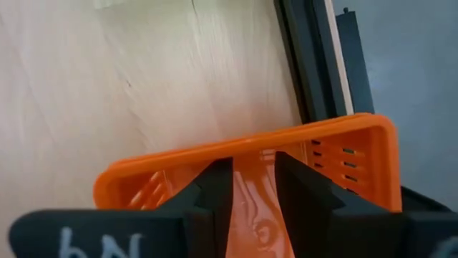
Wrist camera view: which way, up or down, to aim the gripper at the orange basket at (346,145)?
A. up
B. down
A.
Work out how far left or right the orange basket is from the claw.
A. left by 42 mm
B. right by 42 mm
B.
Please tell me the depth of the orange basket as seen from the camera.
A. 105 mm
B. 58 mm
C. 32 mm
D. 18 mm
A.
